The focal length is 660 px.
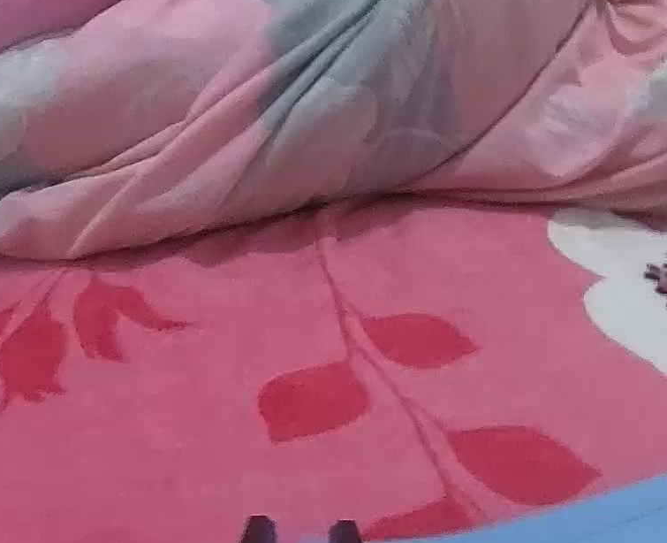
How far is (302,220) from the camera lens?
0.395 metres

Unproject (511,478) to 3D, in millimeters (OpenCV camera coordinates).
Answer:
(61, 68, 211)

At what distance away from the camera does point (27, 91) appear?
0.336 meters

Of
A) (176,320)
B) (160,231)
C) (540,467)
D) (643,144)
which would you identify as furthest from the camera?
(643,144)

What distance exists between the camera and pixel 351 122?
0.360 m

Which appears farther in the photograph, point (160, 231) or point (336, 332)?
point (160, 231)

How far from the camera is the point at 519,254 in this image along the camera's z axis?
0.378 m

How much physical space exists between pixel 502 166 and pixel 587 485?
0.840 ft

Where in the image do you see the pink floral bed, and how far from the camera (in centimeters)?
(168, 470), 20.3 centimeters

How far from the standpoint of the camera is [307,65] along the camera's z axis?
1.166ft

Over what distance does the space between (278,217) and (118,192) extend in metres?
0.100

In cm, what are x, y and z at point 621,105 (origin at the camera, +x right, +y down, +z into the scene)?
(19.3, -11.8, 41.1)

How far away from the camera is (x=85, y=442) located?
0.215 metres

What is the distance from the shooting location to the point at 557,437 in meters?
0.233

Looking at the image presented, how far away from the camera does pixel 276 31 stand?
1.180 feet

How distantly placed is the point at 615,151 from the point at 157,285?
302mm

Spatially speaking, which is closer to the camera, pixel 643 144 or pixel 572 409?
pixel 572 409

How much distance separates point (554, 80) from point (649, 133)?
0.074 metres
